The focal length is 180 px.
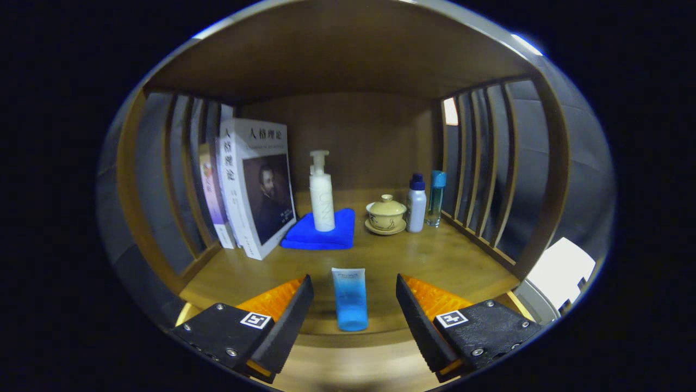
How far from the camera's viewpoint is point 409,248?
0.304 m

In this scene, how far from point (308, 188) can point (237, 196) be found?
8.26 inches

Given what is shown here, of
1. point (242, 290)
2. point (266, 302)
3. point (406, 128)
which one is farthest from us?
point (406, 128)

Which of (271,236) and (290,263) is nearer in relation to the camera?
(290,263)

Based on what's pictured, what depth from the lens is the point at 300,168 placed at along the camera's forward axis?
1.338 feet

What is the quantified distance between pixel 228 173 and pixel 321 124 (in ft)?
0.837

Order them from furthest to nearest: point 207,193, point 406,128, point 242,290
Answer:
point 406,128 → point 207,193 → point 242,290

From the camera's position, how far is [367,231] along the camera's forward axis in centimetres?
37.7

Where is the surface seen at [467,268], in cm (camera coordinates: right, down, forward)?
(18.3, 12.0, 22.6)

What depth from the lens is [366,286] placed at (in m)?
0.216

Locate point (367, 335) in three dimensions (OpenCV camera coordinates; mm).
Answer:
(14, 159, 135)

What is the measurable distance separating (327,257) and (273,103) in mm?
418

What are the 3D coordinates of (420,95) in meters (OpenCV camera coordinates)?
(0.169, -0.312, 0.350)

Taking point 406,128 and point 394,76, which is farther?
point 406,128

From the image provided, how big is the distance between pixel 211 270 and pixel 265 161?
246 mm

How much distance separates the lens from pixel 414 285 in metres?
0.122

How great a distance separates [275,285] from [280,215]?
0.563 ft

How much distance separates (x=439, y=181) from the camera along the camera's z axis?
359mm

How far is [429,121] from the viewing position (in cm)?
39.2

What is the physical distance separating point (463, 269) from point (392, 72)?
0.406 meters

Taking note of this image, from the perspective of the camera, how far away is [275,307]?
88 mm

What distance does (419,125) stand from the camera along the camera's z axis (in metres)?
0.396
